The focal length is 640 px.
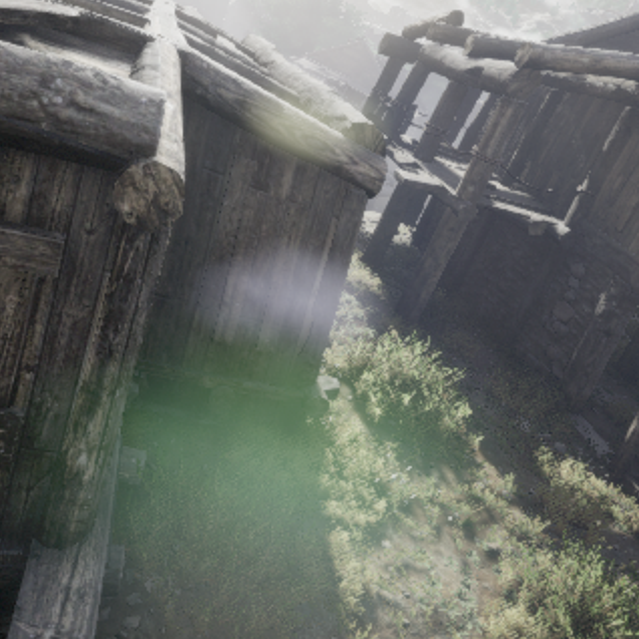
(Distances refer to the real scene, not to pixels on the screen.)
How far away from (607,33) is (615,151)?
544cm

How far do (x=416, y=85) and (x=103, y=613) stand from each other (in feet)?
39.8

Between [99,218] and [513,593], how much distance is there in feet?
17.4

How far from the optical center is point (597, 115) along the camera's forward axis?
439 inches

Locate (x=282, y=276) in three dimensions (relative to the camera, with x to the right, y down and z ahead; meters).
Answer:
(-0.39, -0.49, 6.64)

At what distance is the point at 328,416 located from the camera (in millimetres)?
8213

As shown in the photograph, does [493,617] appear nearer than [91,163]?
No

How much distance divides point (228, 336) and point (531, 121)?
9290 millimetres

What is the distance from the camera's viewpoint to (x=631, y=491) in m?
9.10

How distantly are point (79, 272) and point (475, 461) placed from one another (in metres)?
6.11

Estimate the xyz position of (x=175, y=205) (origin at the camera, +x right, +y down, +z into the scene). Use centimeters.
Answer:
(-84, -68, 366)

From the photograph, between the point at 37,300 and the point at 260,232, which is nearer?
the point at 37,300

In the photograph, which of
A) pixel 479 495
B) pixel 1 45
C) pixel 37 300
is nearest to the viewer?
pixel 1 45

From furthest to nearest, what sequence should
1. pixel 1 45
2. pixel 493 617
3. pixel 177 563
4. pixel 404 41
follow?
pixel 404 41 > pixel 493 617 > pixel 177 563 > pixel 1 45

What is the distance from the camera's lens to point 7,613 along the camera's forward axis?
15.4ft

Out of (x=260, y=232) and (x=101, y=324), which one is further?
(x=260, y=232)

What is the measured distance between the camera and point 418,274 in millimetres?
11241

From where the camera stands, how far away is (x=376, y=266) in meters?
13.6

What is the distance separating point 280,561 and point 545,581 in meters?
2.52

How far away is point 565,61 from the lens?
31.4ft

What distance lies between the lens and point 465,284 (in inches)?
551

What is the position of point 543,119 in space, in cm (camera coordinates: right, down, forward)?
(451, -407, 1252)

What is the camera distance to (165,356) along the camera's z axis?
6.73m
